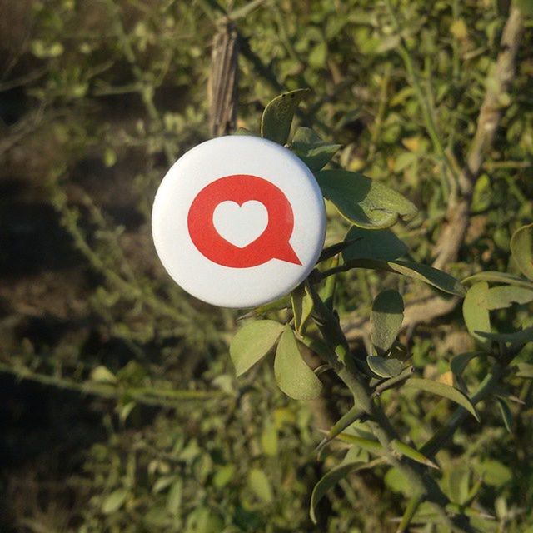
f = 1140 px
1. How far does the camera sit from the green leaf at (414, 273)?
about 258 mm
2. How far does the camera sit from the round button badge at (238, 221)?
about 263 mm
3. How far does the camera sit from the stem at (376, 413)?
about 297 mm
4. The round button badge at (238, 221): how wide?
about 40 mm
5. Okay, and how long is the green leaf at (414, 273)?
about 28 mm
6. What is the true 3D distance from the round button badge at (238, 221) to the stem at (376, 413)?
about 70 mm
